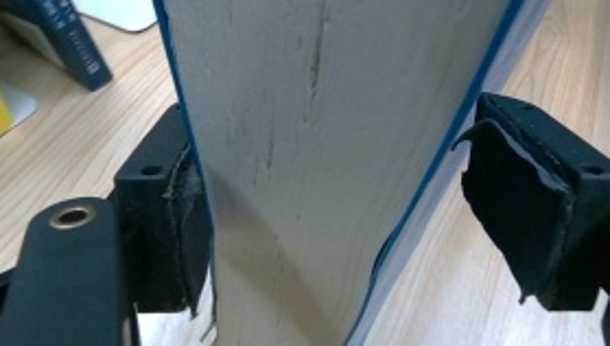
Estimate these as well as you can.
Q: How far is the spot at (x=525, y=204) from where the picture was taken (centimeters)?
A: Looking through the camera, the spot at (x=525, y=204) is about 8.3 centimeters away.
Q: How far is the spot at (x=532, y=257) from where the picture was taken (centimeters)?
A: Looking through the camera, the spot at (x=532, y=257) is about 8.3 centimeters away.
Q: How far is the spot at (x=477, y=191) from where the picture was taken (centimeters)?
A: Looking through the camera, the spot at (x=477, y=191) is about 9.9 centimeters away.
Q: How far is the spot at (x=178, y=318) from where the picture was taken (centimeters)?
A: Looking through the camera, the spot at (x=178, y=318) is about 18.3 centimeters away.
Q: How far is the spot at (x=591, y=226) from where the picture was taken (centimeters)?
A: Looking through the camera, the spot at (x=591, y=226) is about 7.5 centimeters away.
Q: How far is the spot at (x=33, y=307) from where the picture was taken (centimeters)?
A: Looking through the camera, the spot at (x=33, y=307) is about 5.8 centimeters away.
